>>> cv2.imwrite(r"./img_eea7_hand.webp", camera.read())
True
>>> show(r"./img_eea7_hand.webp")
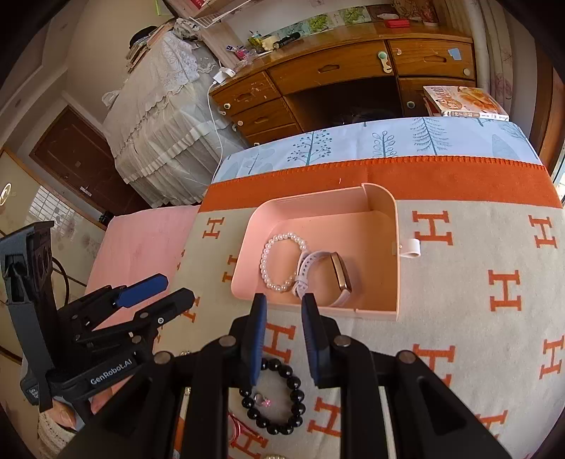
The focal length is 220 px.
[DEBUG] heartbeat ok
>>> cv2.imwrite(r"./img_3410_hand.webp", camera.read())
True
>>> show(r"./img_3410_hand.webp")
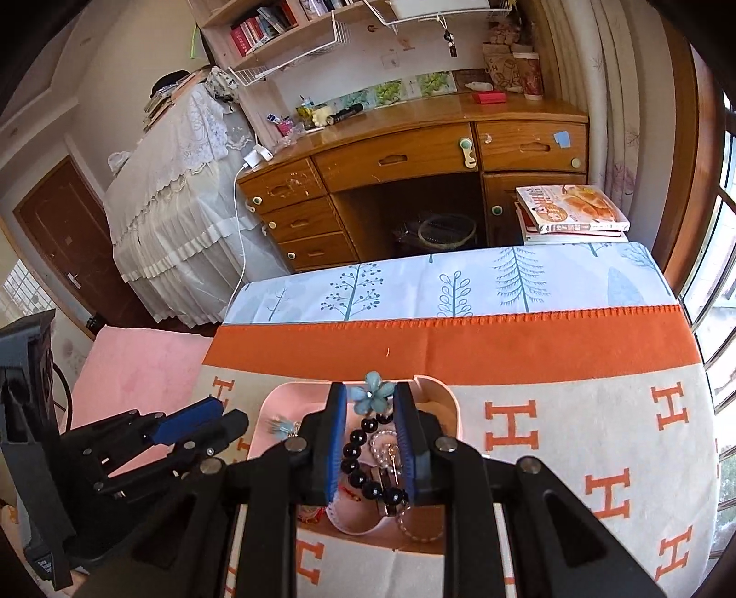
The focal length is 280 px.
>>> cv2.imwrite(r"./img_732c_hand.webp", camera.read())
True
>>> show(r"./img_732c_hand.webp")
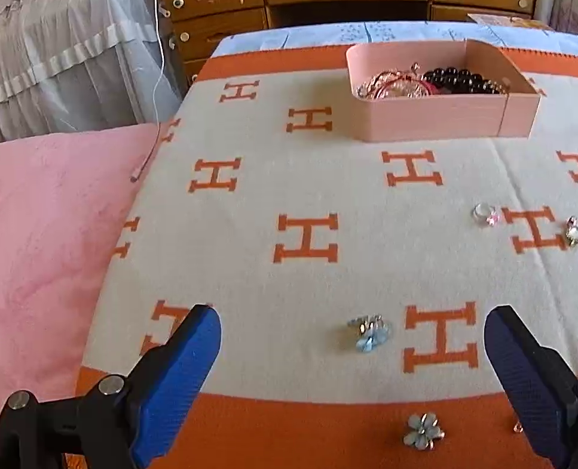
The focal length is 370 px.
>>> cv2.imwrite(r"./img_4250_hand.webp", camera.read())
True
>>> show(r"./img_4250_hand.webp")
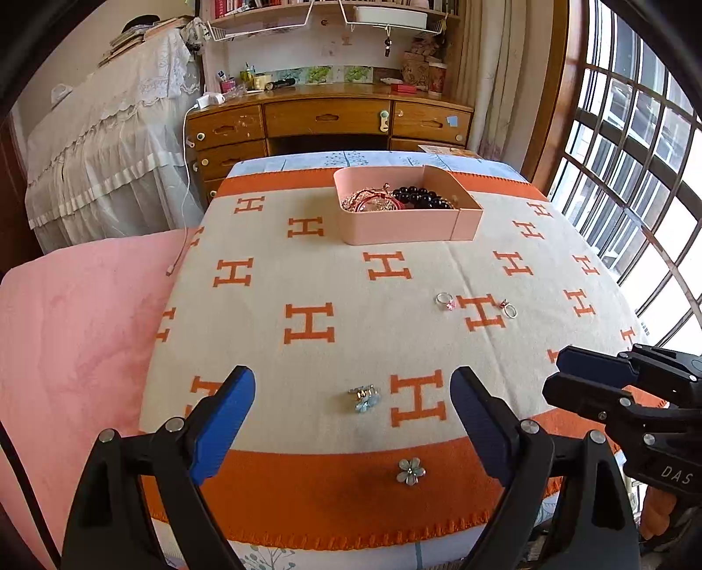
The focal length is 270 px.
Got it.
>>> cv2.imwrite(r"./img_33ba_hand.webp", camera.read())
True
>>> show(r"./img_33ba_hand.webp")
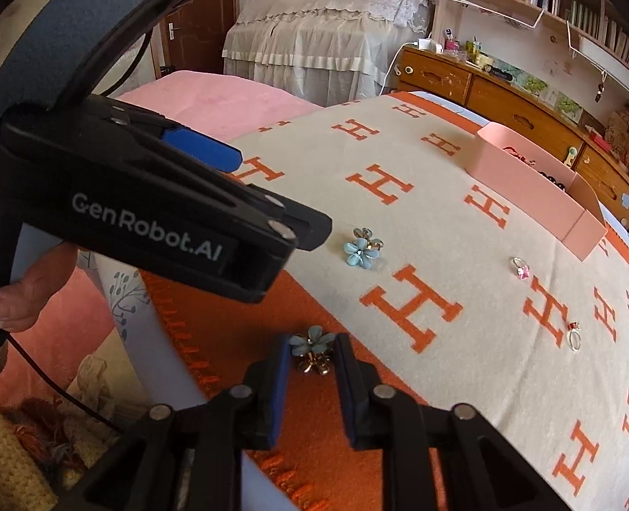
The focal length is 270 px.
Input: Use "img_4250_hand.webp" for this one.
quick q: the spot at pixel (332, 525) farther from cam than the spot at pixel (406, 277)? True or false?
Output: False.
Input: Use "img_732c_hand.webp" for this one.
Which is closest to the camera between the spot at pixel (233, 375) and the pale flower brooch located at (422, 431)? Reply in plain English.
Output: Measured from the camera, the closer of the spot at pixel (233, 375) and the pale flower brooch located at (422, 431) is the pale flower brooch located at (422, 431).
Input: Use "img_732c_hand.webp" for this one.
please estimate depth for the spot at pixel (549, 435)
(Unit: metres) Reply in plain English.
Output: The camera sees the spot at pixel (549, 435) at a depth of 0.058 m.
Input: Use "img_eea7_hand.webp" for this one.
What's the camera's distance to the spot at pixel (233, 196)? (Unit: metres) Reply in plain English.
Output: In camera coordinates, the spot at pixel (233, 196) has a depth of 0.396 m.
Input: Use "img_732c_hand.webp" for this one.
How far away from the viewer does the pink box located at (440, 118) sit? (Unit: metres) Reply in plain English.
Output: Along the camera's viewing axis, the pink box located at (440, 118) is 0.293 m out.
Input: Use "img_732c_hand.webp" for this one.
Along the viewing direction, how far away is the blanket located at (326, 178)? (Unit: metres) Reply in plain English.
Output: The distance between the lens and the blanket located at (326, 178) is 0.302 m.
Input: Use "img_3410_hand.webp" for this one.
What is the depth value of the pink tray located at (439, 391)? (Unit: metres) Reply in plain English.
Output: By my estimate, the pink tray located at (439, 391) is 0.205 m from the camera.
